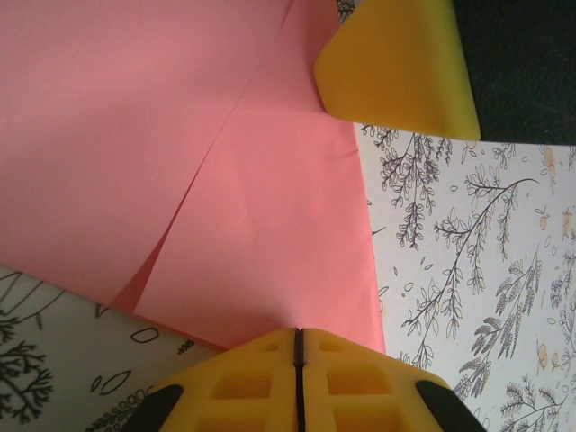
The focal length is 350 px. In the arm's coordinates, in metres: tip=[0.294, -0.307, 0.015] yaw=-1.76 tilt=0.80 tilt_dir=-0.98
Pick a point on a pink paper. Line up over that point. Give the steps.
Pink paper: at (266, 251)
Spot straight below the gripper: (290, 342)
Offset right in the image: about -0.008 m
Offset up in the image: about 0.026 m
Image right, in the arm's axes = (cos(yaw), sin(yaw)) = (cos(-1.76), sin(-1.76)) = (-0.188, -0.982)
Image up, in the arm's axes = (-sin(yaw), cos(yaw)) = (0.982, -0.188)
Move = offset right * image right + offset up * image up = -0.008 * (-0.188, -0.982) + 0.026 * (0.982, -0.188) = (0.027, 0.003) m
Target = tip + move = (0.294, -0.307) + (0.027, 0.003) = (0.321, -0.304) m
Length of the move = sqrt(0.027^2 + 0.003^2) = 0.027 m
Lined up before the move (within 0.02 m)? 0.027 >= 0.02, so no
